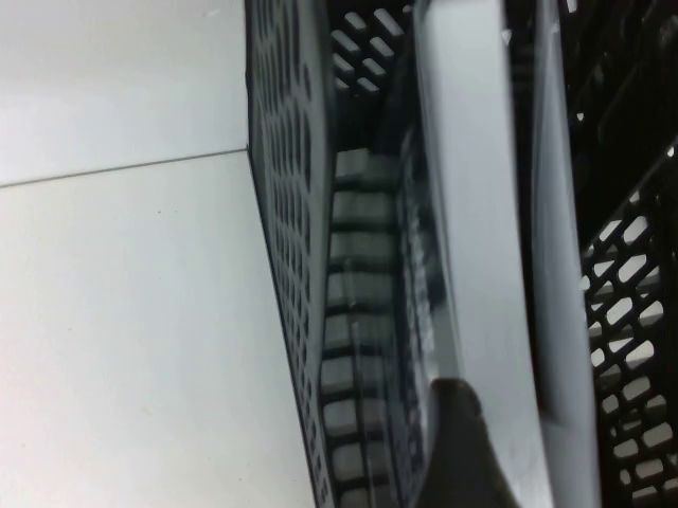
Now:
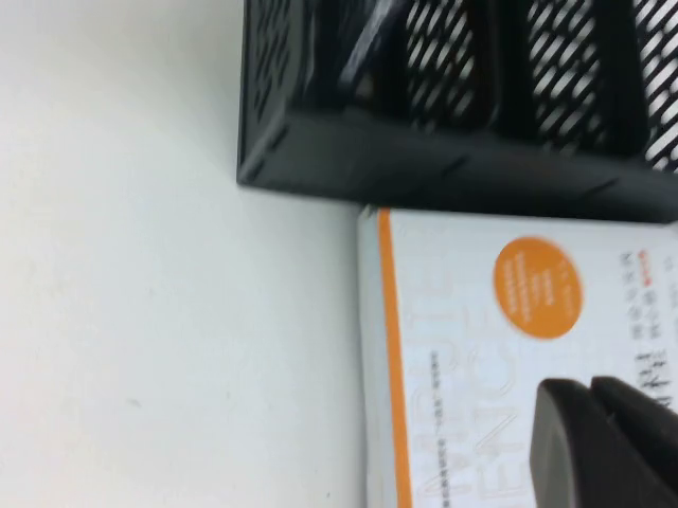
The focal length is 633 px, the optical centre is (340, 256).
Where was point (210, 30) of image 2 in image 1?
[278, 423]
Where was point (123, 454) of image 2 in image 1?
out of view
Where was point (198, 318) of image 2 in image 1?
out of view
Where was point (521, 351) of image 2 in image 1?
out of view
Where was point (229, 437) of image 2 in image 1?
out of view
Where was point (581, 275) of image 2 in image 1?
out of view
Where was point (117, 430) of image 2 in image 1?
out of view
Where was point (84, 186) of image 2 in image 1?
out of view
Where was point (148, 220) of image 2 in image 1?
out of view
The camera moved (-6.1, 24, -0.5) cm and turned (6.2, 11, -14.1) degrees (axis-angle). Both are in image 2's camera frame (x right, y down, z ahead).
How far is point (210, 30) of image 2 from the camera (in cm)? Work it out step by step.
In image 1: (278, 423)
Lens distortion: small
Without the rotation = (278, 423) rotated by (-6.2, -11, 14.1) degrees = (96, 470)
Parallax in y = 470 − 30 = 440 px
Pixels from centre = 470 − 256 = 214 px
Depth = (focal length × move down − pixels from centre × move ahead) ÷ parallax = (633 × 24 − 214 × (-0.5)) ÷ 440 = (15192 − (-107)) ÷ 440 = 15299 ÷ 440 = 34.8 cm
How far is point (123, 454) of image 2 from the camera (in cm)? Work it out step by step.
In image 1: out of view, so can't triangulate
Depth by eye ≈ 27.1 cm
